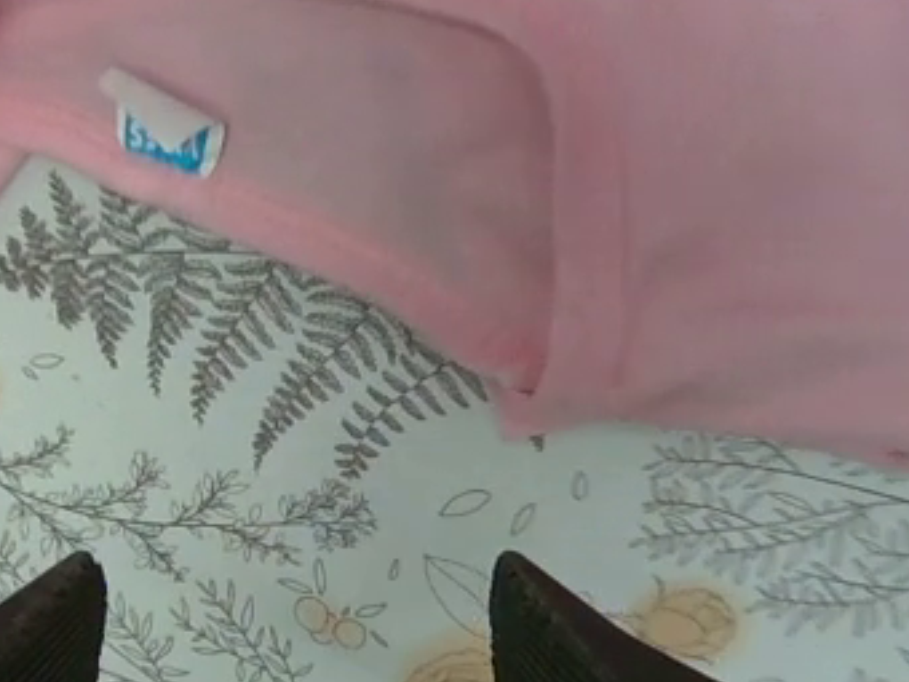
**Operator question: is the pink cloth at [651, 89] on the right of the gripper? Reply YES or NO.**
YES

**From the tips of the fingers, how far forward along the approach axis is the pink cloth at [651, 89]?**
about 4.1 inches

